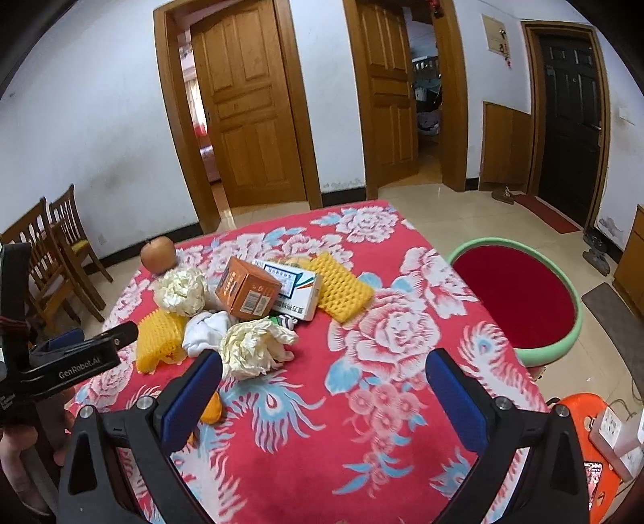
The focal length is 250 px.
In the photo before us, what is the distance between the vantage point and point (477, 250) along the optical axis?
364mm

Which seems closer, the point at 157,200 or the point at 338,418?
the point at 338,418

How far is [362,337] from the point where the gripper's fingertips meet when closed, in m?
0.112

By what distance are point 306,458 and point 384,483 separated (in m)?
0.060

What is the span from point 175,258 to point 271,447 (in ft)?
1.234

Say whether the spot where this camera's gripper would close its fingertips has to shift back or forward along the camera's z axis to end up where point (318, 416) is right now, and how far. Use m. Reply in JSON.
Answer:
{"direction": "forward", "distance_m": 0.046}

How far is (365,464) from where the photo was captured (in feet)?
0.457

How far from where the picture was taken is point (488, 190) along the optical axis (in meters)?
1.904

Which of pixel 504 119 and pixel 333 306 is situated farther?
pixel 504 119

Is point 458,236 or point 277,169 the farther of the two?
point 277,169

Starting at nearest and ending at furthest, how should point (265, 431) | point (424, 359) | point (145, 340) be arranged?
point (265, 431), point (424, 359), point (145, 340)

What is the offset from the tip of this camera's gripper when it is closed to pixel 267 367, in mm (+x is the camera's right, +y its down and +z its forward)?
(-48, 38, 70)

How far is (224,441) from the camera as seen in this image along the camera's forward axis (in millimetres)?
161

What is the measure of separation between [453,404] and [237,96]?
7.197 ft

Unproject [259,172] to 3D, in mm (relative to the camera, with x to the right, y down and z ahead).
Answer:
(-538, -915, 1909)

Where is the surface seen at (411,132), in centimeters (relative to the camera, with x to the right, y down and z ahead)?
(89.0, -148.9, 204.6)

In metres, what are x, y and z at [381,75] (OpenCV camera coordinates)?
(0.490, -1.710, 1.502)

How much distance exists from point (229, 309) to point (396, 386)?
6.39 inches

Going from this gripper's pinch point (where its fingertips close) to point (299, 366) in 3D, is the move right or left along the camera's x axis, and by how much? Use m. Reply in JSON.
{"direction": "left", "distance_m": 0.023}

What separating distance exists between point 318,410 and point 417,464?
9.1cm

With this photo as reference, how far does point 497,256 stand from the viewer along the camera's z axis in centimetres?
36.0

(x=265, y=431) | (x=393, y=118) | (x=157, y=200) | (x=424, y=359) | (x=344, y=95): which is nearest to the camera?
(x=265, y=431)

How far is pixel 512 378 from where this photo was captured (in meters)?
0.162

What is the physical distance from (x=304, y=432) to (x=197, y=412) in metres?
0.115

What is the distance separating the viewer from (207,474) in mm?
135

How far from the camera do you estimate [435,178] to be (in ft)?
7.247

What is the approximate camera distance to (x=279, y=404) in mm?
188
